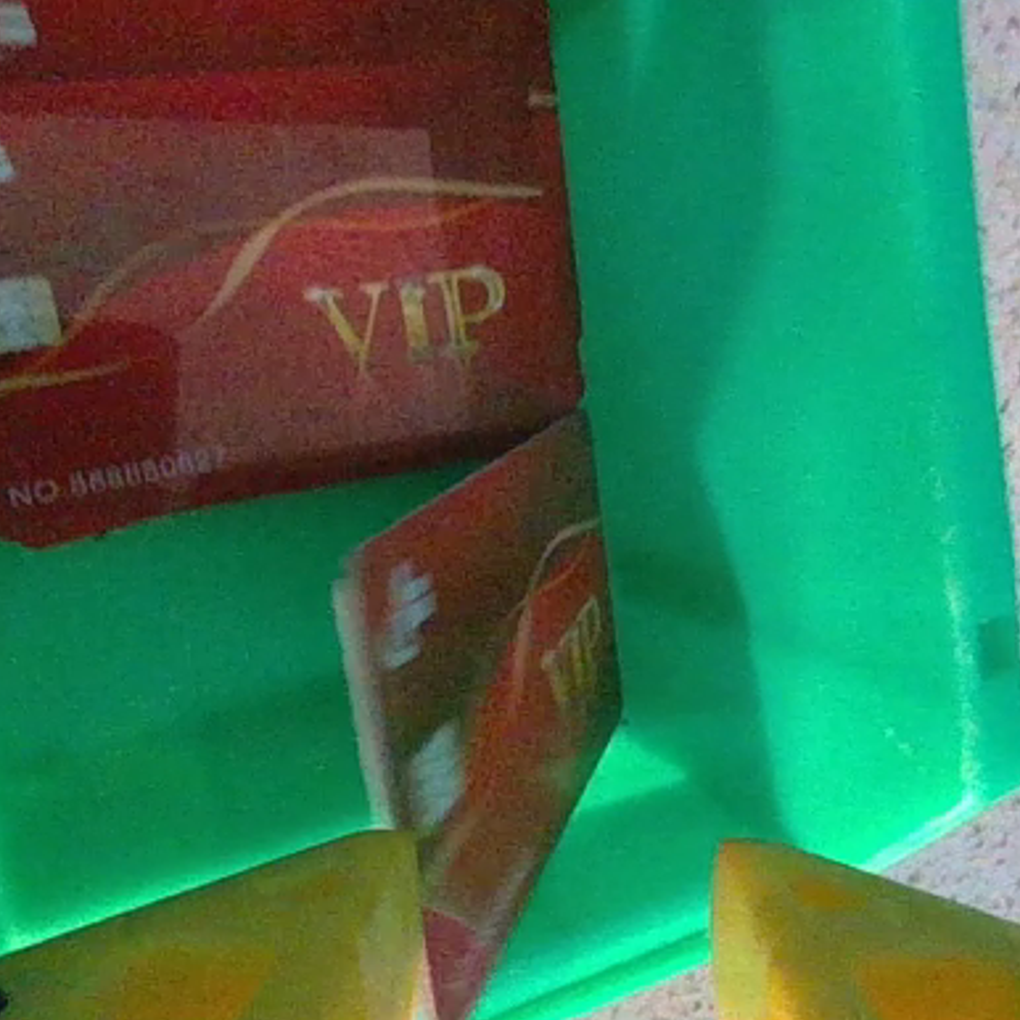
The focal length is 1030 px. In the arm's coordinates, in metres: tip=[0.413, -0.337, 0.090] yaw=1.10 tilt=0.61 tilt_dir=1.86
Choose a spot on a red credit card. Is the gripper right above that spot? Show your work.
Red credit card: at (498, 701)
Going straight down, the gripper lands at: (476, 816)
Gap right in the image: about 0.006 m
Gap up in the image: about 0.010 m
Image right, in the arm's axes = (cos(yaw), sin(yaw)) = (cos(1.10), sin(1.10)) = (0.454, 0.891)
Image up, in the arm's axes = (-sin(yaw), cos(yaw)) = (-0.891, 0.454)
Move = gap right * image right + gap up * image up = 0.006 * (0.454, 0.891) + 0.010 * (-0.891, 0.454) = (-0.006, 0.010) m
Goal = tip + move = (0.413, -0.337) + (-0.006, 0.010) = (0.407, -0.327) m
Length of the move = sqrt((-0.006)^2 + 0.010^2) = 0.012 m
Lined up (within 0.02 m)? 0.012 < 0.02, so yes
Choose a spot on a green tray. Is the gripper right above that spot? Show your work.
Green tray: at (815, 410)
Going straight down, the gripper lands at: (476, 816)
Gap right in the image: about 0.040 m
Gap up in the image: about 0.044 m
Image right, in the arm's axes = (cos(yaw), sin(yaw)) = (cos(1.10), sin(1.10)) = (0.454, 0.891)
Image up, in the arm's axes = (-sin(yaw), cos(yaw)) = (-0.891, 0.454)
Move = gap right * image right + gap up * image up = 0.040 * (0.454, 0.891) + 0.044 * (-0.891, 0.454) = (-0.021, 0.056) m
Goal = tip + move = (0.413, -0.337) + (-0.021, 0.056) = (0.392, -0.281) m
Length of the move = sqrt((-0.021)^2 + 0.056^2) = 0.060 m
Lined up (within 0.02 m)? 0.060 >= 0.02, so no
